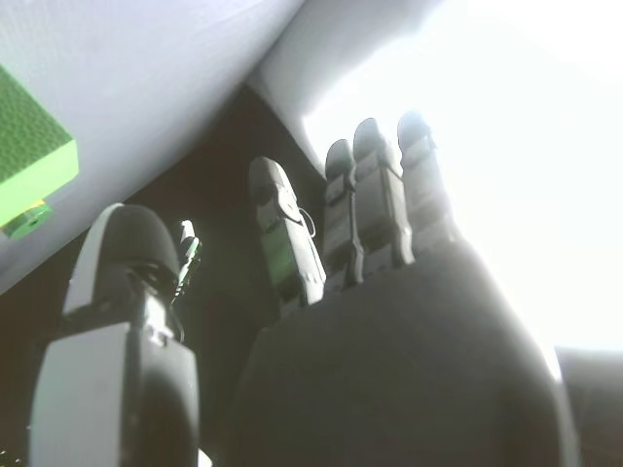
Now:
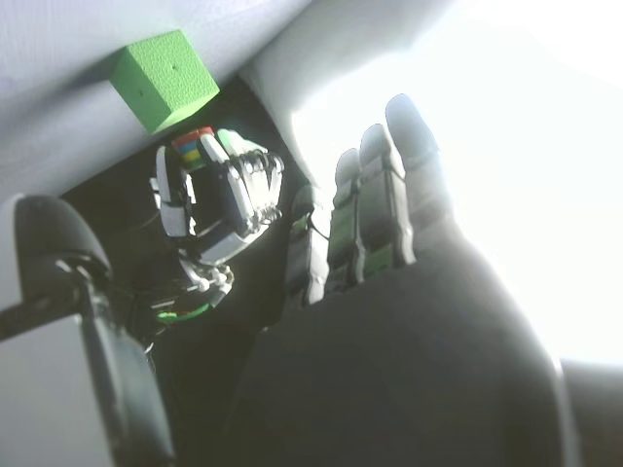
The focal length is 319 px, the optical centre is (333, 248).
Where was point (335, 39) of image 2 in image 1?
[337, 32]
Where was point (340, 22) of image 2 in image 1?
[340, 13]
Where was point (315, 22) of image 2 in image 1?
[315, 18]
